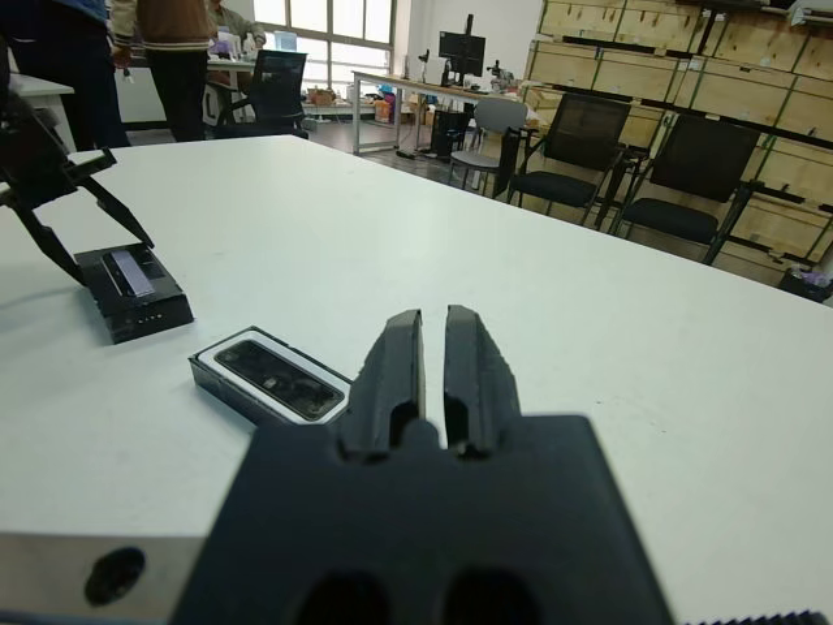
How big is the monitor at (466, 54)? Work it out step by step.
Real size ≈ 37.3 cm
Opposite edges: (439, 51), (483, 56)
Size in pixels = √((483 − 439)² + (56 − 51)²) = 44 px
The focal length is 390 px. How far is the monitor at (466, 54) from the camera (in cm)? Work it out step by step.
Distance from the camera = focal length × real size / size in pixels = 390 × 37.3 / 44 = 330.6 cm
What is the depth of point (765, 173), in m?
1.921
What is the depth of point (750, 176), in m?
1.964
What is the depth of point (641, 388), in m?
0.306
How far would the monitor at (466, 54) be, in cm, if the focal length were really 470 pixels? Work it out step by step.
Distance from the camera = focal length × real size / size in pixels = 470 × 37.3 / 44 = 398.4 cm
